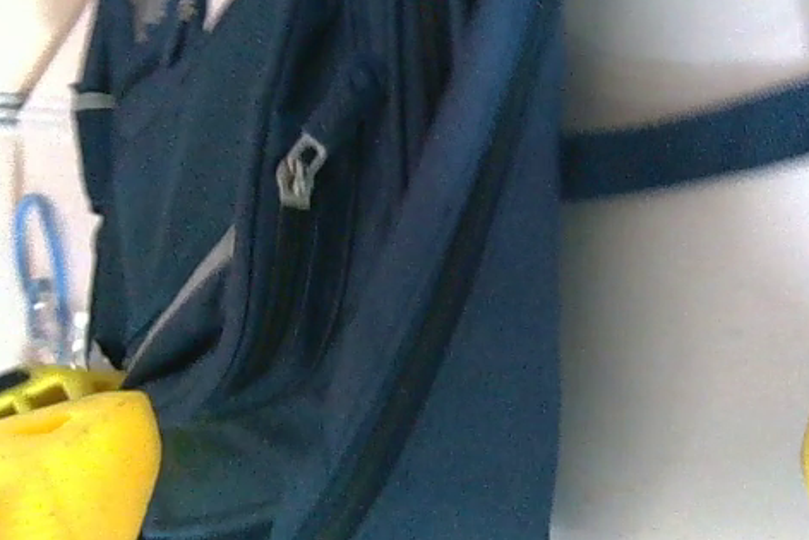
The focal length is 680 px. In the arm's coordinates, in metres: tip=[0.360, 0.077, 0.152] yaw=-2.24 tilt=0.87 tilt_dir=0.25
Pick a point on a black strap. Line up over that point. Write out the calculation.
Black strap: pixel (784, 119)
Going straight down, the gripper lands at: (805, 309)
Error right in the image ≈ -0.006 m
Error up in the image ≈ 0.055 m
Image right, in the arm's axes = (cos(yaw), sin(yaw)) = (cos(-2.24), sin(-2.24)) = (-0.620, -0.784)
Image up, in the arm's axes = (-sin(yaw), cos(yaw)) = (0.784, -0.620)
Move = error right * image right + error up * image up = -0.006 * (-0.620, -0.784) + 0.055 * (0.784, -0.620) = (0.047, -0.029) m
Goal = tip + move = (0.360, 0.077) + (0.047, -0.029) = (0.407, 0.048) m
Distance to move = sqrt(0.047^2 + (-0.029)^2) = 0.055 m
Lined up already (within 0.02 m)? 0.055 >= 0.02, so no
